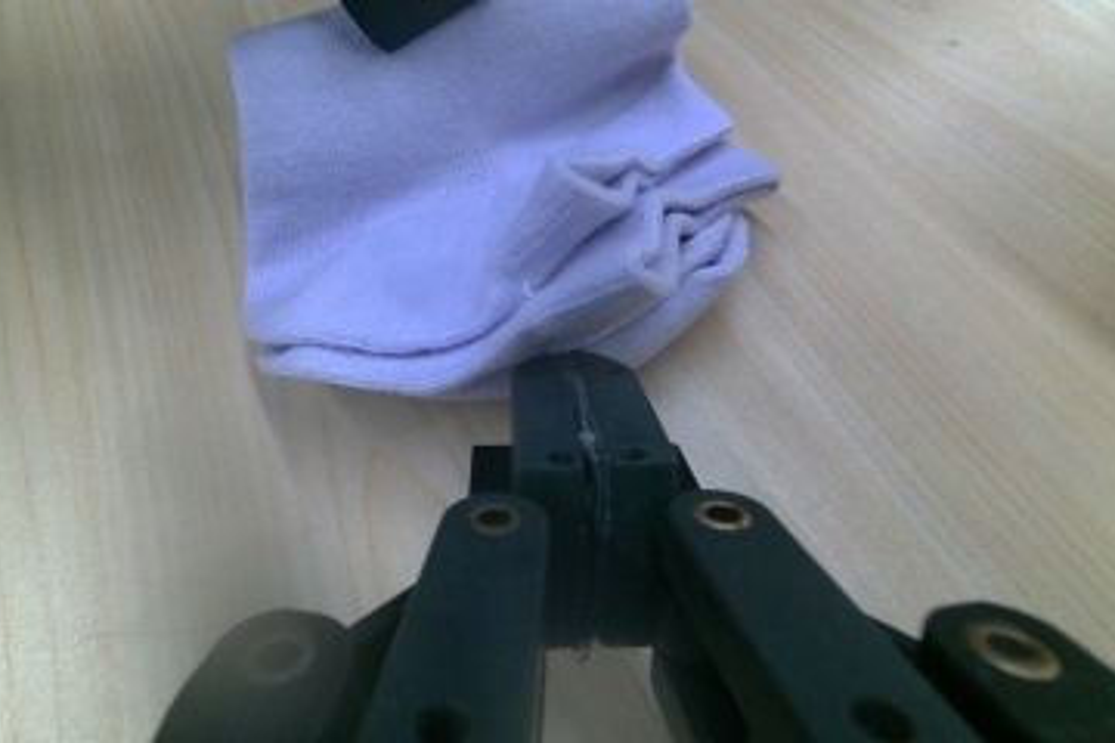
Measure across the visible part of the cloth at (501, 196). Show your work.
Physical span ~ 8.7 cm
Edges: (246, 210), (775, 183)
Span in the image = sqrt((775 - 246)**2 + (210 - 183)**2) = 530 px
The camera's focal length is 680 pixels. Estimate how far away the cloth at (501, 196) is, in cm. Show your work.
Distance = focal length * physical span / span in the image = 680 * 8.7 / 530 = 11.2 cm
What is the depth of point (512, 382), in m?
0.090
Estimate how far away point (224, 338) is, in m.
0.134
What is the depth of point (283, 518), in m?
0.113
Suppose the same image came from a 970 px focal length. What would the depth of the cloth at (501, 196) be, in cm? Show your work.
Distance = focal length * physical span / span in the image = 970 * 8.7 / 530 = 15.9 cm
